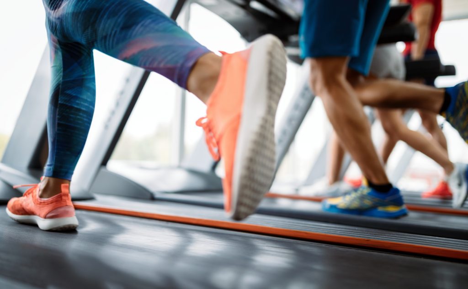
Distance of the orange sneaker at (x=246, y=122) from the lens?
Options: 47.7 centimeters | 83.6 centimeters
83.6 centimeters
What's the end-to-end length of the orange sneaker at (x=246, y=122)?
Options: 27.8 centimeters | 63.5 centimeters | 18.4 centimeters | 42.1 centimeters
27.8 centimeters
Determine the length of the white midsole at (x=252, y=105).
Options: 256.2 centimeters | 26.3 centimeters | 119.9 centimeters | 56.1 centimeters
26.3 centimeters
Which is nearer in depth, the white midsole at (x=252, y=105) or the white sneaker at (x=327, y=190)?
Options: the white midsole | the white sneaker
the white midsole
